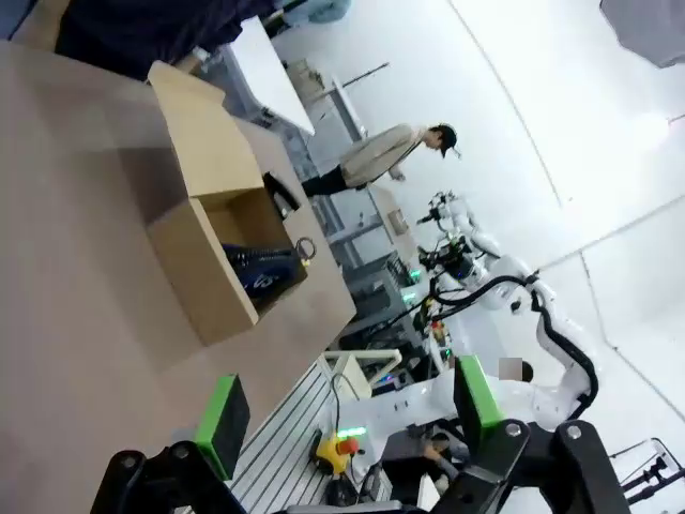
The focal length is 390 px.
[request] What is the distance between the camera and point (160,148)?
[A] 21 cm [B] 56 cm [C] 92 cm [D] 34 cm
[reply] B
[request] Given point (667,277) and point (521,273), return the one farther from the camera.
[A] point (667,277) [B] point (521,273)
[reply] A
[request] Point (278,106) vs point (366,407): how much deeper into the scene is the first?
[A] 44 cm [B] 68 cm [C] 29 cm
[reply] C
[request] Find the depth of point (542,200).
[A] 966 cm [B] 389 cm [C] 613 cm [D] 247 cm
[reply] B
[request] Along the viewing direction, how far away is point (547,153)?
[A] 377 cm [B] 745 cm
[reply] A
